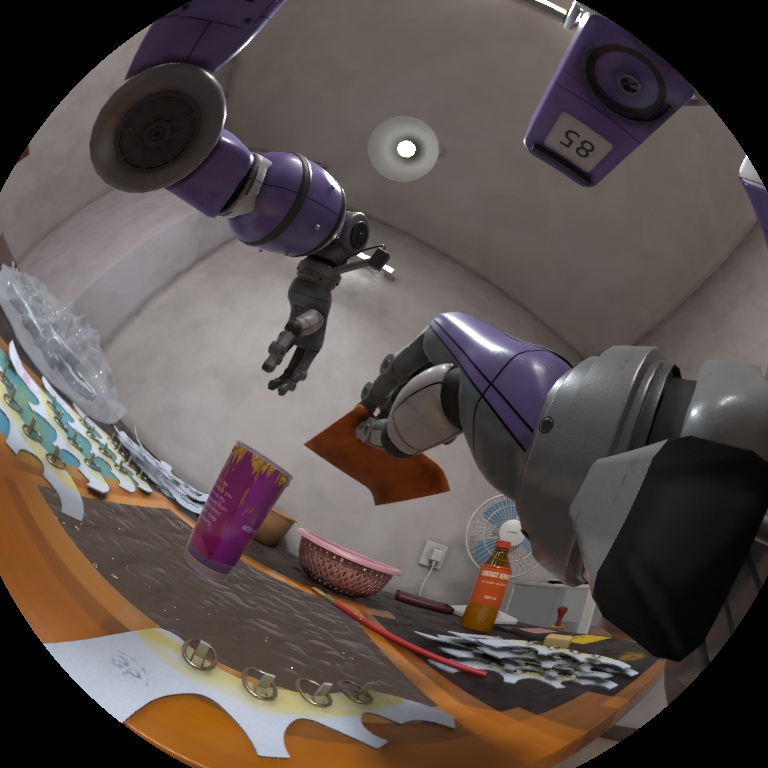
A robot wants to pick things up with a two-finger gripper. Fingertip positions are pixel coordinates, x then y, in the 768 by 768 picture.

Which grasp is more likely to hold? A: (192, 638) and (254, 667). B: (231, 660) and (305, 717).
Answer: B

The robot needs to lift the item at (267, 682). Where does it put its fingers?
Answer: [[225, 673], [295, 695]]

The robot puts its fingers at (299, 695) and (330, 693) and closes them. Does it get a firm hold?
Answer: Yes

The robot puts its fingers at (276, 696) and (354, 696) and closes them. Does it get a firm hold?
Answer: No

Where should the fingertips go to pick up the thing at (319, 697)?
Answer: [[304, 675], [328, 722]]

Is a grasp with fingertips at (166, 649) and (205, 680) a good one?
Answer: No

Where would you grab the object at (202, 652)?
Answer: [[172, 643], [224, 672]]

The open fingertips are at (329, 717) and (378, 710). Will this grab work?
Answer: No

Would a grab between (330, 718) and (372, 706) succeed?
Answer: No

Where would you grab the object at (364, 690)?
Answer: [[340, 699], [378, 691]]

